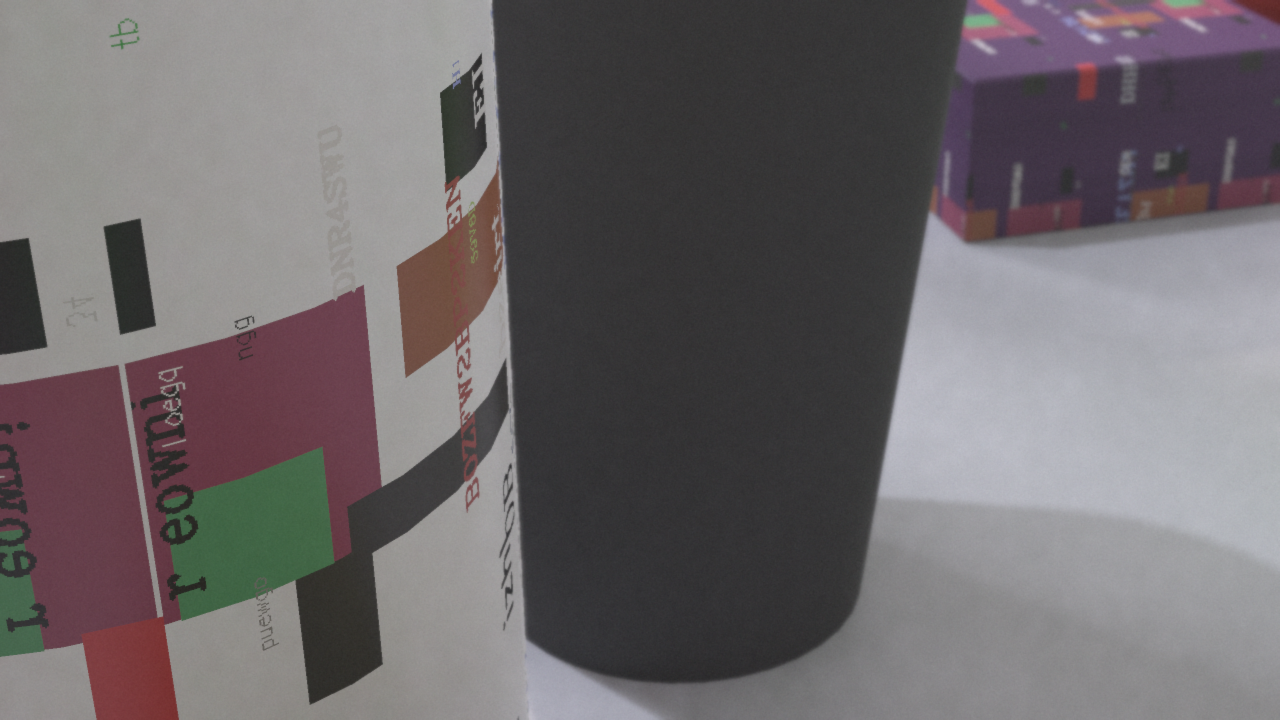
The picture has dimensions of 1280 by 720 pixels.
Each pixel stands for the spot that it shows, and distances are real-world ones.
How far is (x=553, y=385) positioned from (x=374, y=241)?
0.112m

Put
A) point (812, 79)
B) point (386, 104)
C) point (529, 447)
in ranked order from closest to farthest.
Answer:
point (386, 104)
point (812, 79)
point (529, 447)

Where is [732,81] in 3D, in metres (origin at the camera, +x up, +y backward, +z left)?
(0.034, -0.232, -0.011)

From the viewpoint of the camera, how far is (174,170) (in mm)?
135

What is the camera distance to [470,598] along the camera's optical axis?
0.175 meters

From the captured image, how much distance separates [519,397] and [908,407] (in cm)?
11.6

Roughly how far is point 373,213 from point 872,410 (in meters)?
0.138

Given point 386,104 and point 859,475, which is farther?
point 859,475

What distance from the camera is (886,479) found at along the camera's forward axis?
1.105 feet

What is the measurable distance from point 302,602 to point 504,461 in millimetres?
31

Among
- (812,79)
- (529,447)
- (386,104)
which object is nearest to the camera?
(386,104)

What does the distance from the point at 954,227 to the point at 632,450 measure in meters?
0.190

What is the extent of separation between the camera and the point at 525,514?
278mm

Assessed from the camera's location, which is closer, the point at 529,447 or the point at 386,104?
the point at 386,104

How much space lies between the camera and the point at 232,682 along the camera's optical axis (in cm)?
15.4

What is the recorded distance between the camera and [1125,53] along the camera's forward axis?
42.6 cm

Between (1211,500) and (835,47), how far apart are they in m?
0.135

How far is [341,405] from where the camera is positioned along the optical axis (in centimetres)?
15.2

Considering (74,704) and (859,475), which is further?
(859,475)

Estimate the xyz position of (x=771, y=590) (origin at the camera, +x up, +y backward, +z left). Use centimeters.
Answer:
(-3.3, -27.8, -1.9)

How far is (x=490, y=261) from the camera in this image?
0.561 feet

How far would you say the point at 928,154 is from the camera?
0.260 metres

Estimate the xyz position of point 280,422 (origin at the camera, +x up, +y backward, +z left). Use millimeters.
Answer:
(-5, -148, 28)
